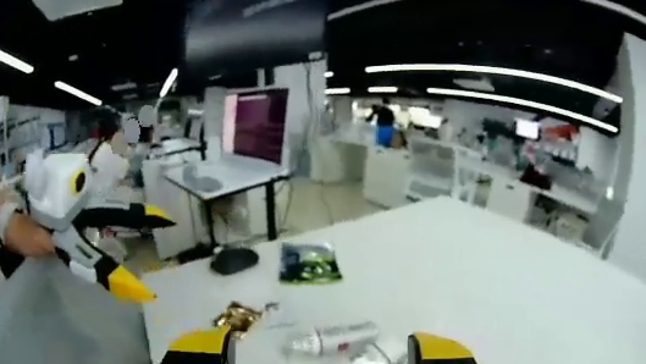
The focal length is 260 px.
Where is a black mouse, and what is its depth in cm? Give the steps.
Position in the image: (230, 260)
Edges: (211, 261), (257, 261)
Apparent size = 257 - 211 = 46 px
Real size ≈ 9.3 cm
Depth = focal length · real size / apparent size = 260 · 9.3 / 46 = 52.6 cm
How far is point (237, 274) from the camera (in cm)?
47.8
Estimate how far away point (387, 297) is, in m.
0.430
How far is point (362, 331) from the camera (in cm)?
31.6
